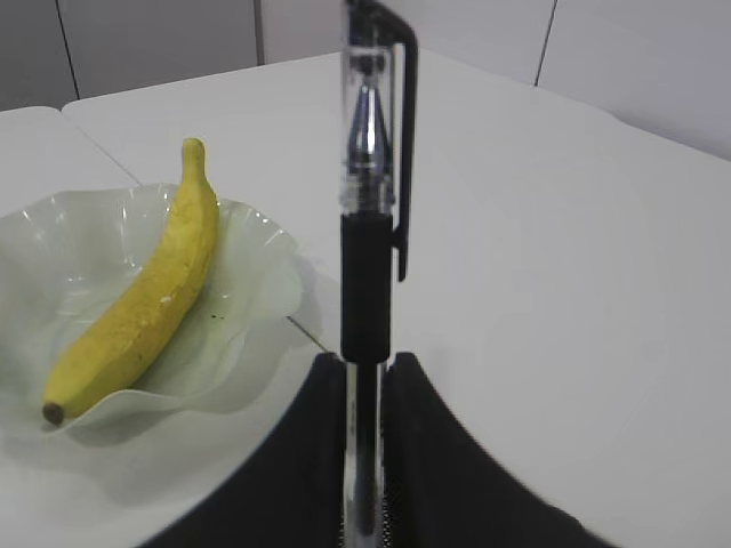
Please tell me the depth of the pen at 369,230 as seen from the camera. Roughly 10.6 centimetres.
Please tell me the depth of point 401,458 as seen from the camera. Roughly 8.4 centimetres.
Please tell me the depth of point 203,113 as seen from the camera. Roughly 69.8 centimetres.
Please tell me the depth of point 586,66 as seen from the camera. Roughly 78.3 centimetres.
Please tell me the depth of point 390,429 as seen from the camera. Roughly 9.8 centimetres.
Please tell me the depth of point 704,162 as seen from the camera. Roughly 66.1 centimetres.
